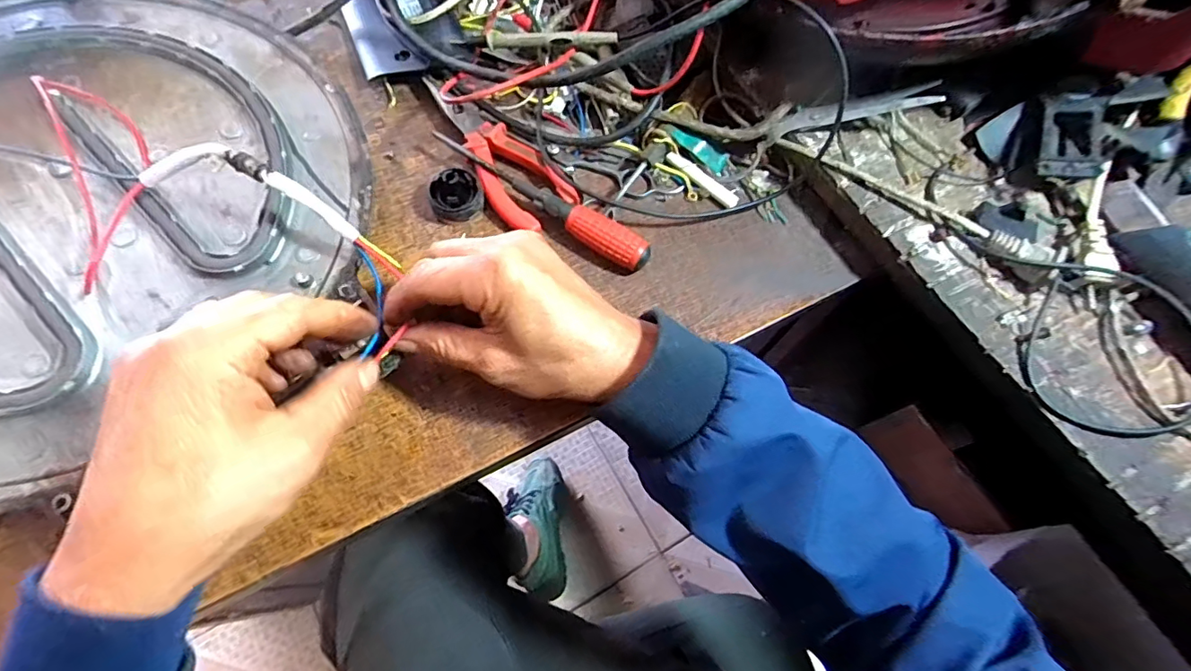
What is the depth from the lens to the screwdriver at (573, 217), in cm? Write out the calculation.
Opposite edges: (433, 135), (647, 262)
Actual size parallel to the image plane ~ 16.8 cm
Apparent size = sqrt((647 - 433)**2 + (262 - 135)**2) = 249 px
Focal length ~ 530 px
Distance from the camera = focal length * actual size / apparent size = 530 * 16.8 / 249 = 35.8 cm
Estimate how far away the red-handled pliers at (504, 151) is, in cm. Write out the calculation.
Opposite edges: (424, 78), (579, 203)
Actual size parallel to the image plane ~ 14.0 cm
Apparent size = sqrt((579 - 424)**2 + (203 - 78)**2) = 199 px
Distance from the camera = focal length * actual size / apparent size = 530 * 14.0 / 199 = 37.3 cm
